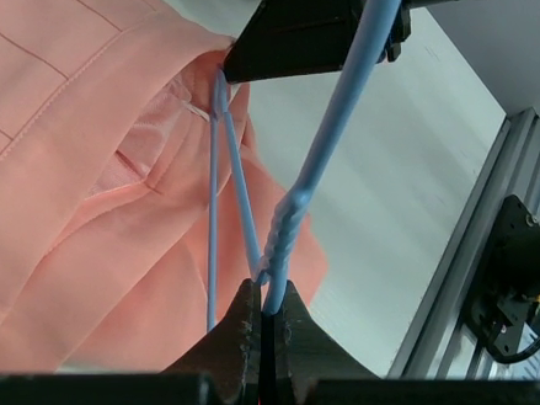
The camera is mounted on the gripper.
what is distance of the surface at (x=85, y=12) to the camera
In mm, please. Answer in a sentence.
The camera is 255 millimeters from the surface at (x=85, y=12).
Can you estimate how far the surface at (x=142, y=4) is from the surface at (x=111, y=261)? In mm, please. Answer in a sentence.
It's about 146 millimeters.
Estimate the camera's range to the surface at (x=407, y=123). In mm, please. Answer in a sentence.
I'd say 492 millimeters.
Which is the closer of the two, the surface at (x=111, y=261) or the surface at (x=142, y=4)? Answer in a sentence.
That would be the surface at (x=111, y=261).
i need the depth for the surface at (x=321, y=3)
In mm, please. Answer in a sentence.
It's 238 millimeters away.
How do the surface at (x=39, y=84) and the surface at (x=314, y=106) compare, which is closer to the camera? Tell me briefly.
Should be the surface at (x=39, y=84).
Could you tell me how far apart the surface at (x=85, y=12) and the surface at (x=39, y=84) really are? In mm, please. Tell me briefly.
Close to 50 millimeters.
